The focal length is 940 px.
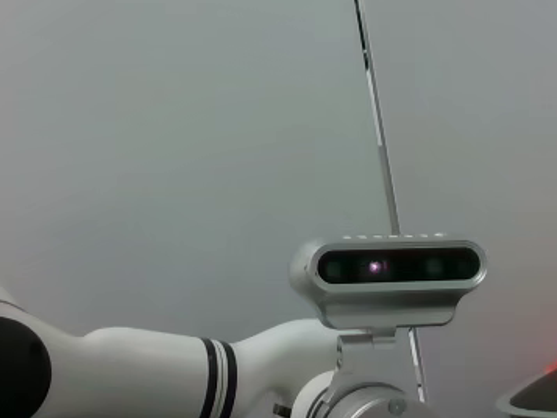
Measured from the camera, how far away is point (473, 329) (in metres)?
0.830

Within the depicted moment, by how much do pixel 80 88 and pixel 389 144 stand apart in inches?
10.44

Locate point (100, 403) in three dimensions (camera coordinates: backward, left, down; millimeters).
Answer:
(-483, 88, 96)

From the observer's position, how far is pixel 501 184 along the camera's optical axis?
2.701 ft

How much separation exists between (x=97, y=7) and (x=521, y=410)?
1.527 ft

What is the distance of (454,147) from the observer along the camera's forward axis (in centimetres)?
81.8

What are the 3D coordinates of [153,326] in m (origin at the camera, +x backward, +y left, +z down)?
(-0.805, 0.104, 0.098)

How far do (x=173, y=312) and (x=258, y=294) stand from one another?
72 millimetres

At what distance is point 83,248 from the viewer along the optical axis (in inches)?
31.49

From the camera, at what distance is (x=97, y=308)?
31.62 inches

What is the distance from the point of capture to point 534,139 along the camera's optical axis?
0.821 m

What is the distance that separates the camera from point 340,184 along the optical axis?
2.672 feet

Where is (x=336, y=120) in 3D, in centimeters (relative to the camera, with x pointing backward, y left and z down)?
(-81.0, -5.0, -7.6)

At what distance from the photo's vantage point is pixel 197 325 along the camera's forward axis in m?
0.809

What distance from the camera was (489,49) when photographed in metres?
0.812

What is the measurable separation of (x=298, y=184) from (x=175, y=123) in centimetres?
11.7

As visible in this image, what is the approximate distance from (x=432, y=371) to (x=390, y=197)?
0.158 meters

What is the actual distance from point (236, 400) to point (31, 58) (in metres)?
0.396
